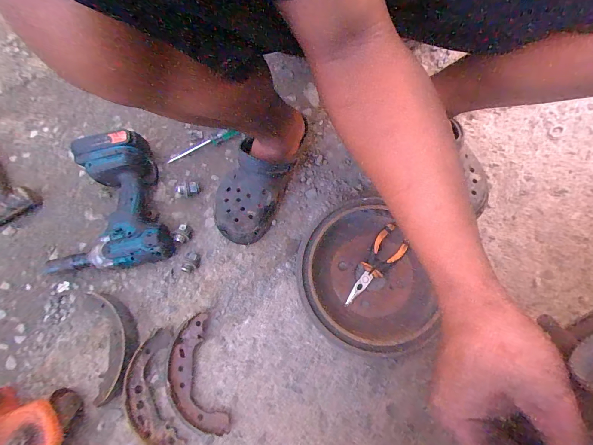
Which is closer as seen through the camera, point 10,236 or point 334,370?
point 334,370

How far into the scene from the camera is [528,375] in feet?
0.549

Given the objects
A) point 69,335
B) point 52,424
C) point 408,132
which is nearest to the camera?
point 408,132

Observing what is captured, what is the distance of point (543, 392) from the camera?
16.2cm

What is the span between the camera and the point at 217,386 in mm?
474

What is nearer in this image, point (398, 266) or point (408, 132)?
point (408, 132)

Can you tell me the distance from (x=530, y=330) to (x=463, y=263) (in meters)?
0.050

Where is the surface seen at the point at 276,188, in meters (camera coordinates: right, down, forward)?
(-0.034, -0.059, 0.536)

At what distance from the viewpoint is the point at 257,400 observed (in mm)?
471

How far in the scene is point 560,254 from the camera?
1.718 ft

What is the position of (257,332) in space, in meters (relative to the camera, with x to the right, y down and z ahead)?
(-0.064, 0.179, 0.498)

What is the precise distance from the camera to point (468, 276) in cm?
20.2

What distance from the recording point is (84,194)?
1.894ft

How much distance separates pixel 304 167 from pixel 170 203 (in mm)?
261

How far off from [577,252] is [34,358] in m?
0.922

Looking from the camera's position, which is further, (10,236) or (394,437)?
(10,236)

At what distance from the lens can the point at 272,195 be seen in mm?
533

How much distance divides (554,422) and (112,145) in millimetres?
626

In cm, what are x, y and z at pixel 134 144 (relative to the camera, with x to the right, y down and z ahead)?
(-29.2, -14.1, 55.3)

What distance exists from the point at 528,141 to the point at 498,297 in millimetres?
535

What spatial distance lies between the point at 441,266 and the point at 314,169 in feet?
1.329

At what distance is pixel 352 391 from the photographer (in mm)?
475

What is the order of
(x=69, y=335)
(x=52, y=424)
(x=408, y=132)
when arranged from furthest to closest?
(x=69, y=335)
(x=52, y=424)
(x=408, y=132)
